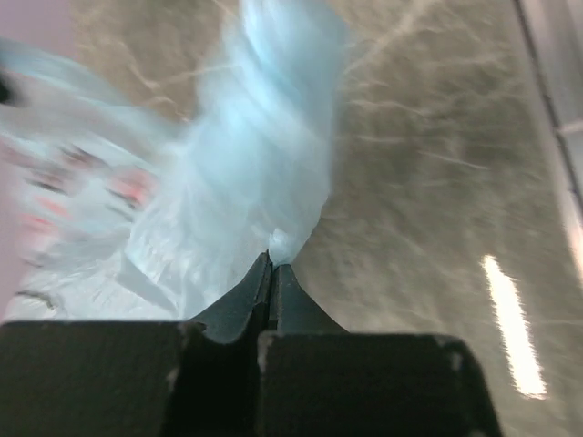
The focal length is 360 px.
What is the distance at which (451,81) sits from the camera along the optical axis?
0.251 m

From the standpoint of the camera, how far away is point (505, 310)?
9.29 inches

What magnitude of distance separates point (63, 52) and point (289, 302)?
2.834 ft

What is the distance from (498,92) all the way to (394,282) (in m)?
0.155

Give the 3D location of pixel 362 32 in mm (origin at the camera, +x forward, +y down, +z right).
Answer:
(296, -158, 60)

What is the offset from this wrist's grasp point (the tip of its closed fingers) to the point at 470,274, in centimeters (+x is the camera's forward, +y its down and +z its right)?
(10.0, 2.0, 13.3)

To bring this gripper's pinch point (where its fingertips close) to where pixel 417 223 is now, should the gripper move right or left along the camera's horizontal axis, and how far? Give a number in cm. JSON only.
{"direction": "right", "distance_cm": 10.4}

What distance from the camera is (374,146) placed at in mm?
293

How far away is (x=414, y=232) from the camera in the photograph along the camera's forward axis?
275 millimetres

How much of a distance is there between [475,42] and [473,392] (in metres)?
0.273

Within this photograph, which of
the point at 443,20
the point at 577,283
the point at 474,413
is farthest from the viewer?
the point at 443,20

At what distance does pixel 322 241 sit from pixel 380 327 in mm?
91

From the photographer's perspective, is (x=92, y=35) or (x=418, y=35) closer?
(x=418, y=35)

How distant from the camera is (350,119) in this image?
1.009 ft

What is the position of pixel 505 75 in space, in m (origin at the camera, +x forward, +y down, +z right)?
(0.229, -0.095, 0.140)

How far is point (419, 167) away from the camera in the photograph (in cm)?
27.0

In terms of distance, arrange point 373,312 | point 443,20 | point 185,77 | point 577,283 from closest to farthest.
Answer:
point 577,283 < point 443,20 < point 373,312 < point 185,77

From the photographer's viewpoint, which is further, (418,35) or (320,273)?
(320,273)

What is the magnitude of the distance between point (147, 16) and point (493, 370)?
611mm

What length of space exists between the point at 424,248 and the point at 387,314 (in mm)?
64

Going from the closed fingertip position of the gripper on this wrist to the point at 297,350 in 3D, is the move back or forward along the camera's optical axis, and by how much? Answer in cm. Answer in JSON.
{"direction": "back", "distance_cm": 11.7}

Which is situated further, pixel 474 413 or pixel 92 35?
pixel 92 35

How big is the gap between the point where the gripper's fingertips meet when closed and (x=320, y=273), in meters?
0.193

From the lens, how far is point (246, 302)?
0.306ft

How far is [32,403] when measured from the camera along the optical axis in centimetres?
3.0

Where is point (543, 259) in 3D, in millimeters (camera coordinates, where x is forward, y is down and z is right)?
(221, 24, 158)

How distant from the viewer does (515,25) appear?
0.224 metres
